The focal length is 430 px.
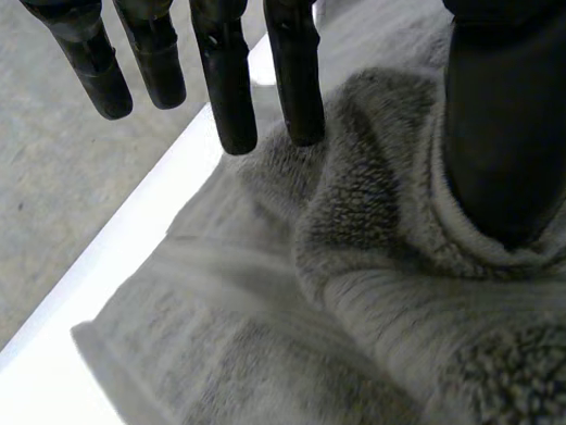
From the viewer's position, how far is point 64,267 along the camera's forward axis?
1.991 feet

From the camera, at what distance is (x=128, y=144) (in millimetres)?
646

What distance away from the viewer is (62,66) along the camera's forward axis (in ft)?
1.955

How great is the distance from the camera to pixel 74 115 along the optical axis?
0.607 m

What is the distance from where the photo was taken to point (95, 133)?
0.622 meters

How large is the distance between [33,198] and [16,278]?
11.1cm

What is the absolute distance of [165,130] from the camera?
0.672 metres

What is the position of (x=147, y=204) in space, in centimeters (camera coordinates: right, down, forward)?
(-17.5, -1.0, 55.3)

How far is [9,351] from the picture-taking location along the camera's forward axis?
1.770ft

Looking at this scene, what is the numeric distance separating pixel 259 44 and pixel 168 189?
1.095 ft

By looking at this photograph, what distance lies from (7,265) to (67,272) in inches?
2.91

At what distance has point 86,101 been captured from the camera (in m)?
0.612

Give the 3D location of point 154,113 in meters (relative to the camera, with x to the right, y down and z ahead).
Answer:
(-0.197, -0.152, 0.663)

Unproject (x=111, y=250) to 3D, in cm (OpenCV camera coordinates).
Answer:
(-21.0, 4.7, 52.5)

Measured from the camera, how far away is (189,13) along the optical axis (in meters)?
0.679

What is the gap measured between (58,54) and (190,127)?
7.85 inches

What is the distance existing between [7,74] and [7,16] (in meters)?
0.073
